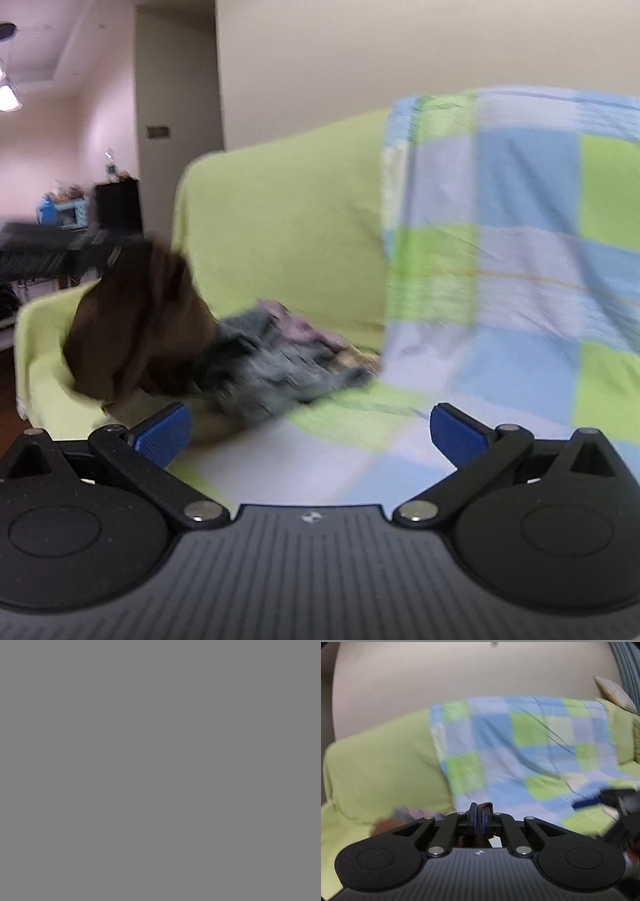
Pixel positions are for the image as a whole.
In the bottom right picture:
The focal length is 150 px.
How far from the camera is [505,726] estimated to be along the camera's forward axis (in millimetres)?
566

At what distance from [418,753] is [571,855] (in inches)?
23.57

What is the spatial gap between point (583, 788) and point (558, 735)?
0.860 ft

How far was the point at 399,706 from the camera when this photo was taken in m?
0.748

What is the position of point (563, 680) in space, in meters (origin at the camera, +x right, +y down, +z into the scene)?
(0.602, -0.659, 0.797)

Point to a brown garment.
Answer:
(479, 818)

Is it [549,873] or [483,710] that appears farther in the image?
[483,710]

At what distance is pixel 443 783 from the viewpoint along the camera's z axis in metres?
0.591

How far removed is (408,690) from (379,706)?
22.6 cm

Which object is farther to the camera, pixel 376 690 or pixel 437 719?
pixel 376 690

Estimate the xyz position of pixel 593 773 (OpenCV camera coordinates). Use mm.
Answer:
(561, 9, 581)

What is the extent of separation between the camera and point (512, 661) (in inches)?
29.13

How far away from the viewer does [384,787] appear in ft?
1.828

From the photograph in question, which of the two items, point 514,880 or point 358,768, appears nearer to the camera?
point 514,880

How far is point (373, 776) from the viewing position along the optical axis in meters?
0.545

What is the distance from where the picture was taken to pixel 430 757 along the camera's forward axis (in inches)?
22.35

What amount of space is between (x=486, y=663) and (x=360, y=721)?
91.8cm

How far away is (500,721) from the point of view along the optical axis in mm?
562
